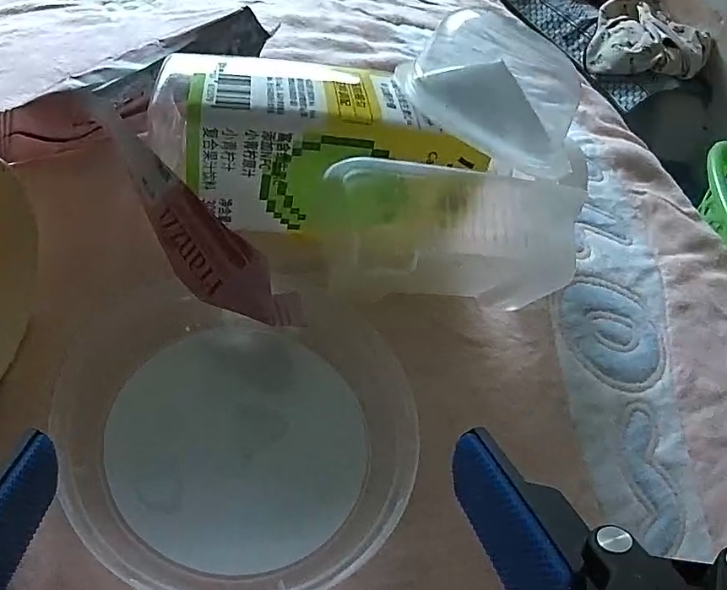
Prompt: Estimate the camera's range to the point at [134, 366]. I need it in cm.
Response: 14.1 cm.

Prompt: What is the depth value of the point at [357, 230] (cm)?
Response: The point at [357, 230] sits about 13.7 cm away.

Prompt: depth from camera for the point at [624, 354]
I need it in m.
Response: It's roughly 0.195 m from the lens.

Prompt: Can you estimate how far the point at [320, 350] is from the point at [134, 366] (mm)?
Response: My estimate is 57 mm.

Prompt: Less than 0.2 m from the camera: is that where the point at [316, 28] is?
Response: no

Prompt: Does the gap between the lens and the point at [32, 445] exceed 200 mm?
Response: no

